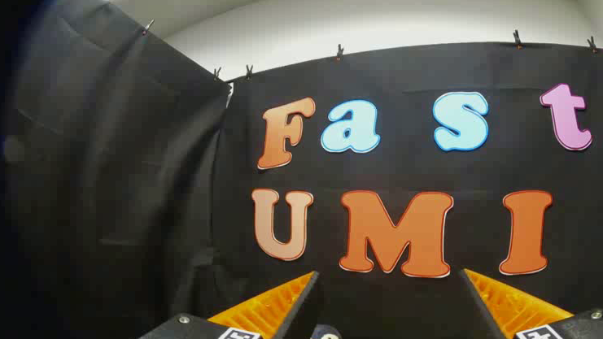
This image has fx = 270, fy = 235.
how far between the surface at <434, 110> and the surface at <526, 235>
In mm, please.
574
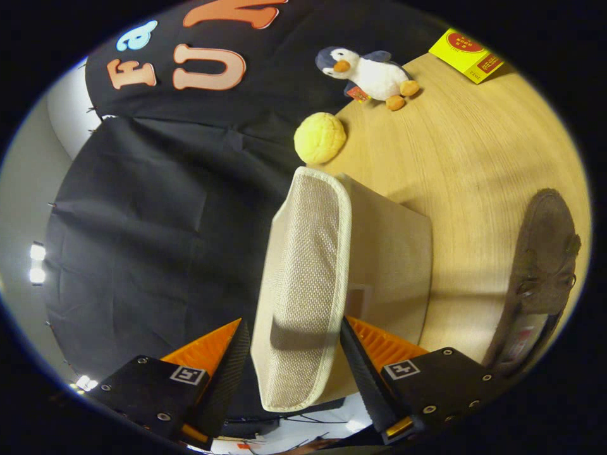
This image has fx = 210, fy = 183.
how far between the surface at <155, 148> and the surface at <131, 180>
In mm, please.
249
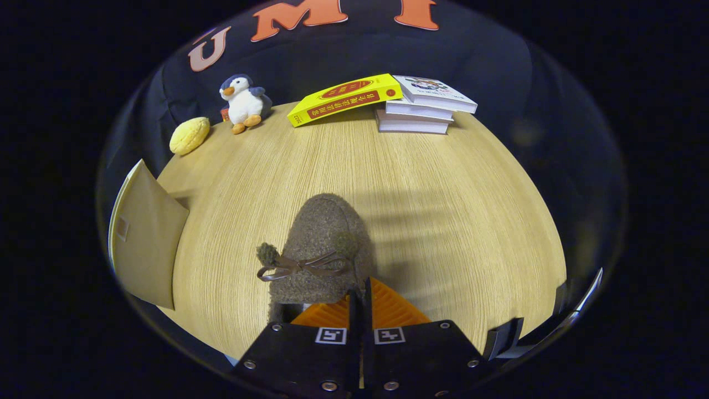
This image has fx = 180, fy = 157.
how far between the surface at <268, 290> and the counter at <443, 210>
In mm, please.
265
